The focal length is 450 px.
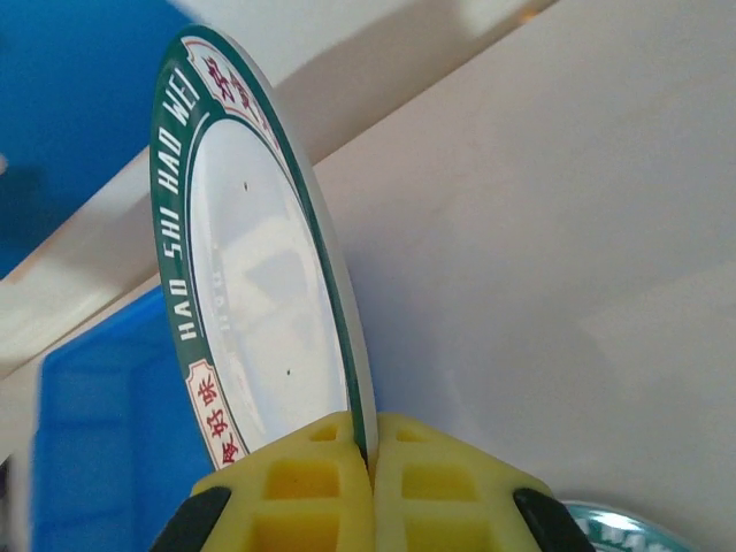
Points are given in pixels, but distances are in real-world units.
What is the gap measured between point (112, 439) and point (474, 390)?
418 mm

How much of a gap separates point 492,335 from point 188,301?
211 mm

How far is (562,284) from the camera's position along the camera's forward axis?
30.7 centimetres

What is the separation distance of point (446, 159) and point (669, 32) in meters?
0.172

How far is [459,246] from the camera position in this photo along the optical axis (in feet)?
1.168

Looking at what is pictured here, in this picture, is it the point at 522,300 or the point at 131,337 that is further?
the point at 131,337

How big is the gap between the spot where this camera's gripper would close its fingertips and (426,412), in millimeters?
261

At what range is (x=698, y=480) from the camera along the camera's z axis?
9.78 inches

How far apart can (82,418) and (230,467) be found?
1.725 ft

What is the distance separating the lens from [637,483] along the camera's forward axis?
0.262 m

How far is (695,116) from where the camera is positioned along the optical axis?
28.8 centimetres

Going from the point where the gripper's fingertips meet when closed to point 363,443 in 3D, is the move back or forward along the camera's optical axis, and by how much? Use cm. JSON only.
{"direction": "back", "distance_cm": 1.9}

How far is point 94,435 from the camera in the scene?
49.1cm

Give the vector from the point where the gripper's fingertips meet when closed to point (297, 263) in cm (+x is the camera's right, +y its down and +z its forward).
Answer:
(-2.2, -3.7, 4.5)

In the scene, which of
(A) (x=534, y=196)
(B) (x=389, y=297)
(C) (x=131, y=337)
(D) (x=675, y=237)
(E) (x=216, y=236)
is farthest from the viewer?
(C) (x=131, y=337)

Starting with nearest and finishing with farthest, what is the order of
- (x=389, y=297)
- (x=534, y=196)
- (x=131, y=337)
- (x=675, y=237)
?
(x=675, y=237) < (x=534, y=196) < (x=389, y=297) < (x=131, y=337)

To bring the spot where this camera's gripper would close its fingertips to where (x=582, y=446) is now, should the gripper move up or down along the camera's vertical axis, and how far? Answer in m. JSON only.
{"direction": "down", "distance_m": 0.074}

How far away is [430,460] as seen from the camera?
7.1 cm

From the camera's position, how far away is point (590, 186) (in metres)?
0.313

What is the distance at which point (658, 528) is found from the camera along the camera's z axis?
242 millimetres

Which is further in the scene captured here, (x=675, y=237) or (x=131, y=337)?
(x=131, y=337)

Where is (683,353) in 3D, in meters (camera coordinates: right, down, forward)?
(0.188, 0.046, 0.264)

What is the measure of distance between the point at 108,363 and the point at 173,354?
7.1 centimetres

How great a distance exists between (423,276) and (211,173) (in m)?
0.231

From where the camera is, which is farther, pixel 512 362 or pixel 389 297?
pixel 389 297

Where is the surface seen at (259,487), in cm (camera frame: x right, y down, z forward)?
(-1.5, 3.0, 6.3)

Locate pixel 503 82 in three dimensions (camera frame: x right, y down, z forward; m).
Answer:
(0.112, -0.158, 0.367)
